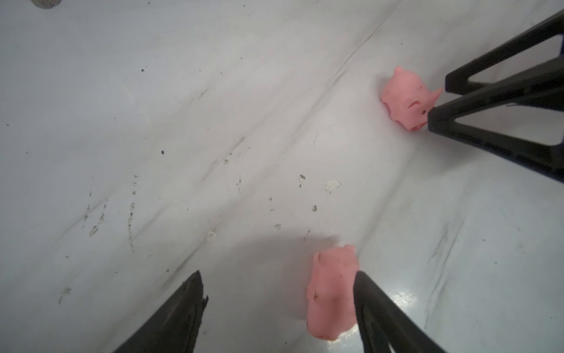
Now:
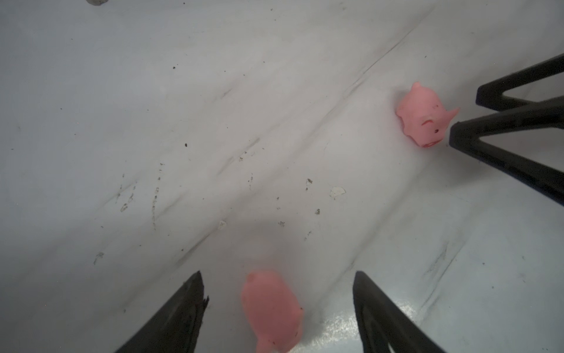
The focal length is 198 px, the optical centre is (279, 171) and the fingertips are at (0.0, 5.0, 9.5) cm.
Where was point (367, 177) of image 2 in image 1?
[360, 166]
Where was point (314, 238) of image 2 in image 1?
[313, 237]
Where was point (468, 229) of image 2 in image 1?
[465, 208]
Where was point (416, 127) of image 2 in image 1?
[403, 111]
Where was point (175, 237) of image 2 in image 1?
[158, 257]
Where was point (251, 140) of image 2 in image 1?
[235, 140]
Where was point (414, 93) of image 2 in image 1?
[397, 77]
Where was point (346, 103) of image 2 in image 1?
[330, 94]
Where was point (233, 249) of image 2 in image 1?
[227, 262]
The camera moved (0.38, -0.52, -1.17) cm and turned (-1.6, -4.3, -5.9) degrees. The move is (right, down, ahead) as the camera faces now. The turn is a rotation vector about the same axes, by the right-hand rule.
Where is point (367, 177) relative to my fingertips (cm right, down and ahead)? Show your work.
Same point in image 1: (360, 166)
Lens distortion: small
Without the rotation = (360, 166) rotated by (1.6, 4.3, 5.9) degrees = (378, 170)
Parallax in x = 378 - 367 = 11 px
Pixels from centre = 378 - 279 = 99 px
Depth = (focal length · move right - pixels from centre · move ahead) / parallax = (198 · 0.38 - 99 · (-1.17)) / 11 = (75.24 - (-115.83)) / 11 = 191.07 / 11 = 17.4 cm
Right of the camera = (x - centre x) · depth / focal length = (367 - 279) · 17.4 / 198 = 7.7 cm
Down from the camera = (y - centre y) · depth / focal length = (177 - 171) · 17.4 / 198 = 0.5 cm
From the fingertips = (right, down, depth) - fingertips = (7.7, 0.5, 17.4) - (0.0, 5.0, 9.5) = (7.7, -4.5, 7.9) cm
Between the fingers? no
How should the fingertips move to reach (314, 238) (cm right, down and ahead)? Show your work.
Same point in image 1: (313, 237)
Lens distortion: small
Without the rotation = (313, 237) rotated by (1.6, 4.3, 5.9) degrees = (321, 236)
Parallax in x = 321 - 314 = 7 px, too small to triangulate
Depth ≈ 15.1 cm
Right of the camera ≈ 2.7 cm
Down from the camera ≈ 4.7 cm
From the fingertips = (right, down, depth) - fingertips = (2.7, 4.7, 15.1) - (0.0, 5.0, 9.5) = (2.7, -0.3, 5.6) cm
Between the fingers? no
